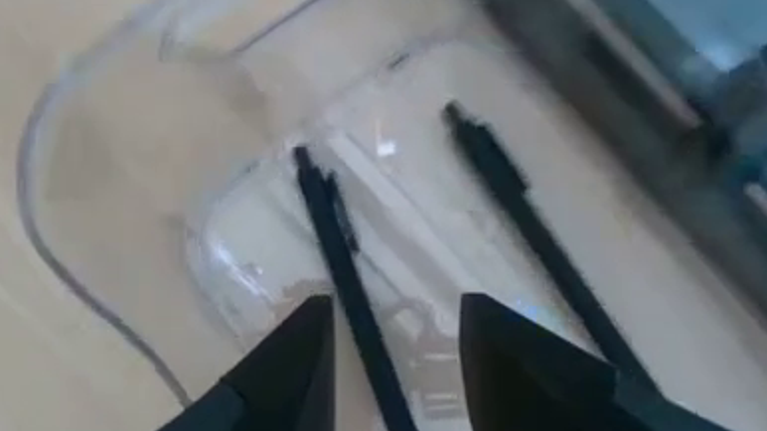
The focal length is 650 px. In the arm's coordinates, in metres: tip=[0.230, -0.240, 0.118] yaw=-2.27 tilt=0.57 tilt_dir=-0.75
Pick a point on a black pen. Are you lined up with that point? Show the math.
Black pen: at (316, 181)
Going straight down, the gripper lands at: (361, 338)
Error right in the picture: about -0.016 m
Error up in the picture: about 0.057 m
Picture right, in the arm's axes = (cos(yaw), sin(yaw)) = (cos(-2.27), sin(-2.27)) = (-0.644, -0.765)
Picture up, in the arm's axes = (-sin(yaw), cos(yaw)) = (0.765, -0.644)
Move = error right * picture right + error up * picture up = -0.016 * (-0.644, -0.765) + 0.057 * (0.765, -0.644) = (0.054, -0.024) m
New position = tip + move = (0.230, -0.240) + (0.054, -0.024) = (0.284, -0.264) m
Distance to move = sqrt(0.054^2 + (-0.024)^2) = 0.059 m
Lined up (within 0.02 m)? 0.059 >= 0.02, so no
